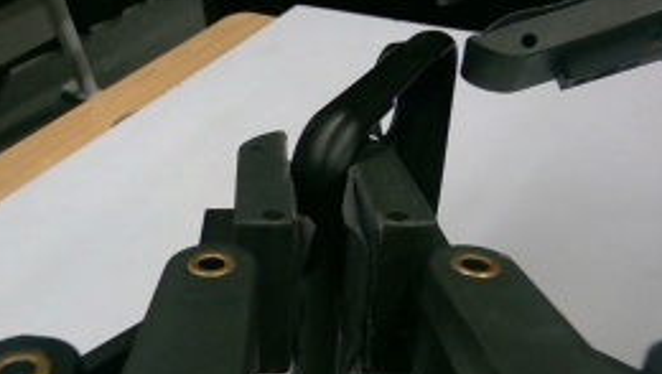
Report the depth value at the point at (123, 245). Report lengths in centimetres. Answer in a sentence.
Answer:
In this image, the depth of the point at (123, 245) is roughly 35.2 centimetres.
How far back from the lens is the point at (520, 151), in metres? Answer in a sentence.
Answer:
Relative to the camera, the point at (520, 151) sits at a depth of 0.407 metres.
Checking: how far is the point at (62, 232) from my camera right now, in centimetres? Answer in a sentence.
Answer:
From where the picture was taken, the point at (62, 232) is about 36.5 centimetres away.
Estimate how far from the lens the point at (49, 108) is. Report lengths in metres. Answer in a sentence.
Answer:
The distance from the camera to the point at (49, 108) is 1.820 metres.
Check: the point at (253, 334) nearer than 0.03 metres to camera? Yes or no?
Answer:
no
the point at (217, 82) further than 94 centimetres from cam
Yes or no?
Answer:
no
